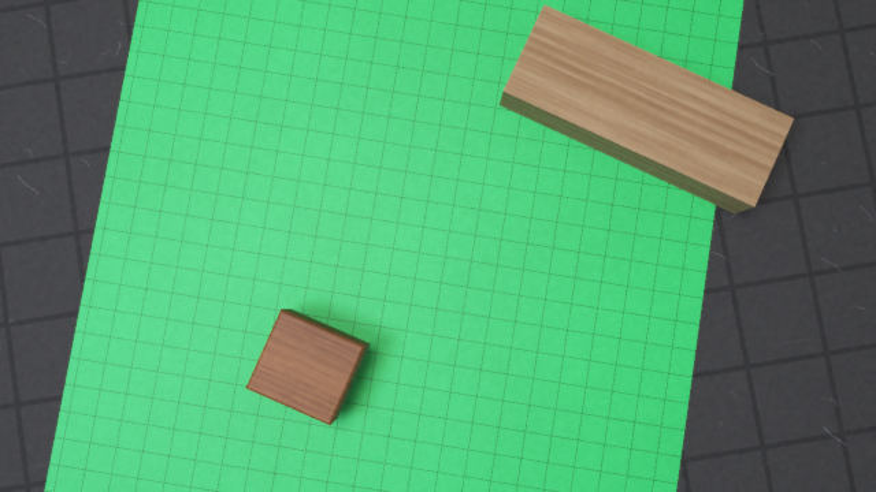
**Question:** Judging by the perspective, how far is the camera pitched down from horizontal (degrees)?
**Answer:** 86

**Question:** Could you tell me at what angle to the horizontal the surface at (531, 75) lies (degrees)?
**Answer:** 0

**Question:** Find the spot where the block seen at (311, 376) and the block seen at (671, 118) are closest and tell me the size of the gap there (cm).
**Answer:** 11.3

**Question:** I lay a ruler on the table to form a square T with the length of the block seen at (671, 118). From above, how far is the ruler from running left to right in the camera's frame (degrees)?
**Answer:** 65

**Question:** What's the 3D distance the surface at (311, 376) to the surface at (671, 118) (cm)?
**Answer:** 17.2

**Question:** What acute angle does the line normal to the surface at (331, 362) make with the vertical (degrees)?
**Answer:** 0

